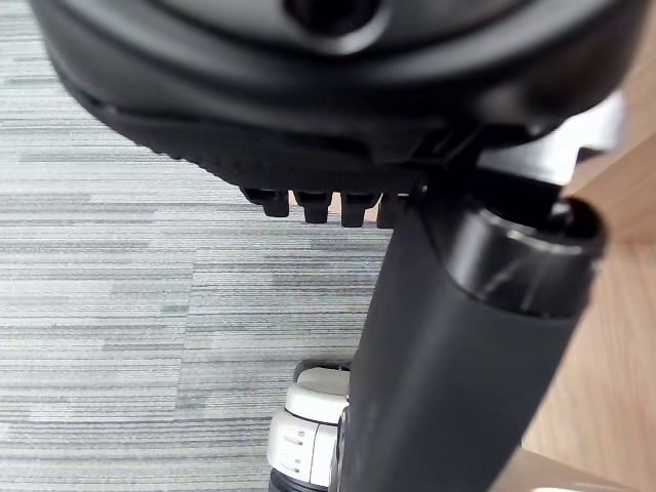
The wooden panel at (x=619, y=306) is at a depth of 528 mm.
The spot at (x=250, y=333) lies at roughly 565 mm from the camera.
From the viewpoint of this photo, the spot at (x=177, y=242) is 613 mm away.
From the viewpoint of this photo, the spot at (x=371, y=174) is 65 mm away.
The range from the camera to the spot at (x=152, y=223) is 624 mm.
